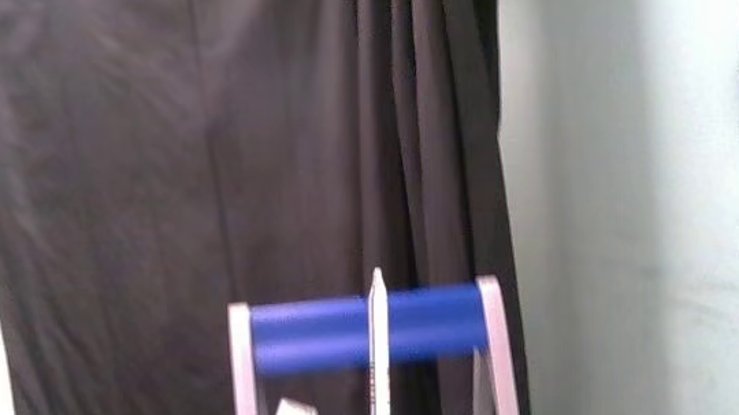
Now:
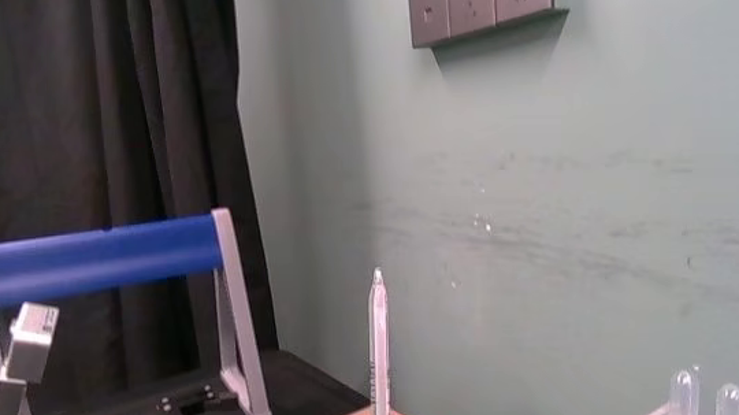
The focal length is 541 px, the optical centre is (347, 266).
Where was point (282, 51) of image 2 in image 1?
[549, 94]
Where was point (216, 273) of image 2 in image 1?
[477, 350]
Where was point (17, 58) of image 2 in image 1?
[292, 121]
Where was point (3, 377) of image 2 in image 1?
out of view
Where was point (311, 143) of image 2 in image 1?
[581, 194]
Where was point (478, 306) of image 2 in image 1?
out of view
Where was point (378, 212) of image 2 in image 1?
[672, 281]
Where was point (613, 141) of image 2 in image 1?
out of view
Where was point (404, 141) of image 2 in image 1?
[718, 194]
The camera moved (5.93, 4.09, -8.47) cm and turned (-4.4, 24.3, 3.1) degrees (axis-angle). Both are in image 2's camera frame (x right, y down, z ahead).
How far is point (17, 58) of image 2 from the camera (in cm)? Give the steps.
Match in image 1: (292, 121)
Lens distortion: small
Corrected for the turn = (292, 121) rotated by (4.4, -24.3, -3.1) degrees = (17, 59)
Shift in y = 59 − 58 = 1 px, too small to triangulate
Depth by eye ≈ 113.2 cm
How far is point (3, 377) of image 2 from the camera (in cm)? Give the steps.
Match in image 1: out of view, so can't triangulate
Depth by eye ≈ 37.7 cm
